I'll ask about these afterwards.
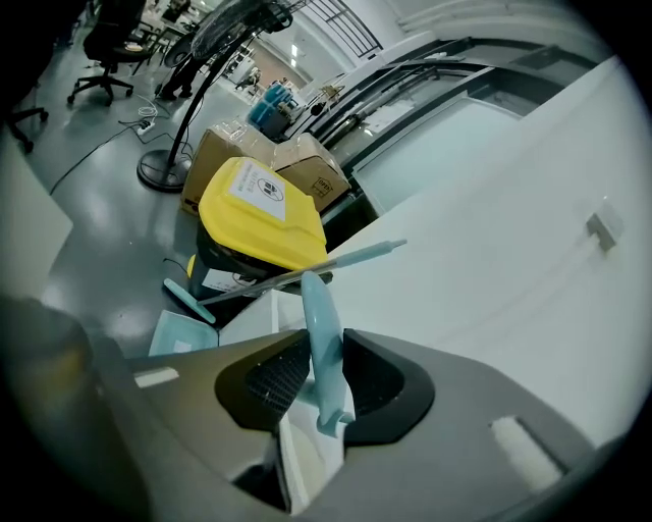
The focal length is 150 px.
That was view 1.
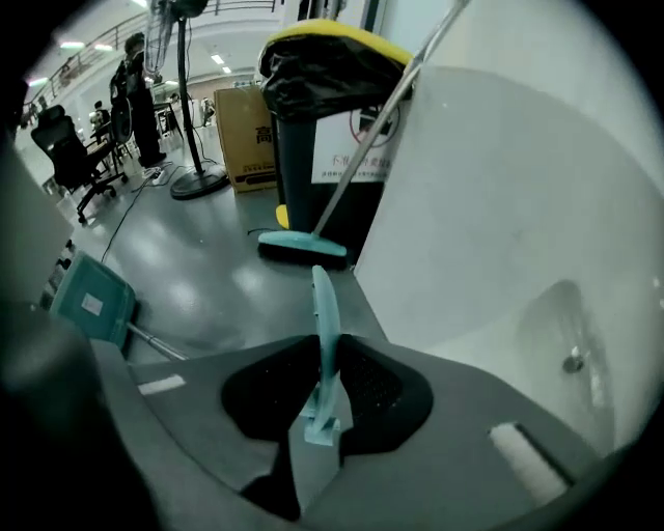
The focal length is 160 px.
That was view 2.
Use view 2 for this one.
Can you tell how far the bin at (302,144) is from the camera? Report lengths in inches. 9.8
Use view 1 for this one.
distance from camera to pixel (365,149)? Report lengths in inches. 41.0
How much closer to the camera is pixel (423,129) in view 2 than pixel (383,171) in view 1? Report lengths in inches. 31.9
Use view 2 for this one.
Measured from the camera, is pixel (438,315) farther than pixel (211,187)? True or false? false
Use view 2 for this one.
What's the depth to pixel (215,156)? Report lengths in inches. 43.7
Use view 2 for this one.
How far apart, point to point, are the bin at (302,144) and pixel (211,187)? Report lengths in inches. 29.6
